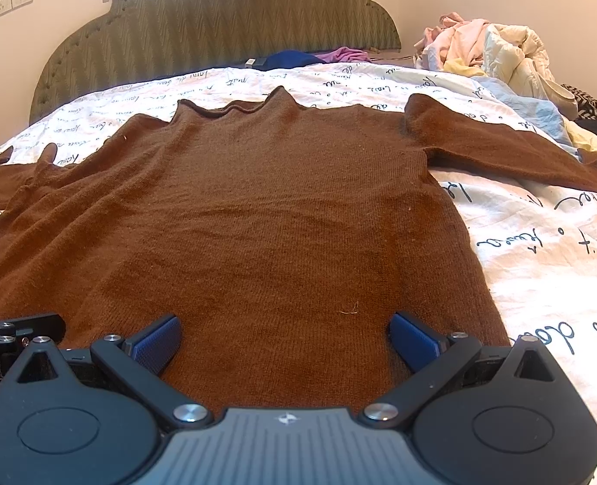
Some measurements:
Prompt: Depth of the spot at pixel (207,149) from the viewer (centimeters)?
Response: That's 30.6cm.

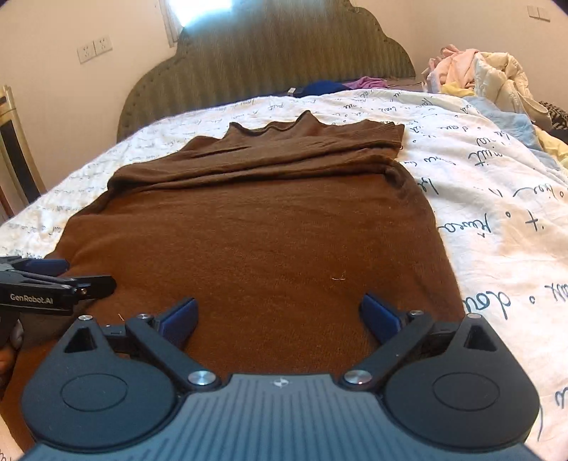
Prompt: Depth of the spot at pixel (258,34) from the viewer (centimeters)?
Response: That's 105.0cm.

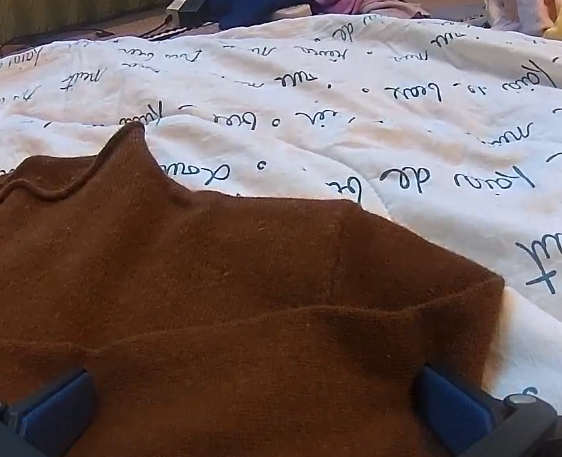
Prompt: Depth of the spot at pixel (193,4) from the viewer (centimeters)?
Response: That's 85.3cm.

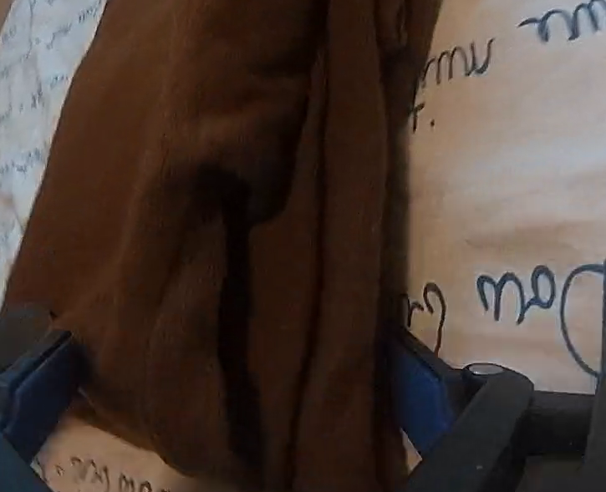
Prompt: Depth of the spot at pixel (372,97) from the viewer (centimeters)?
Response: That's 15.2cm.

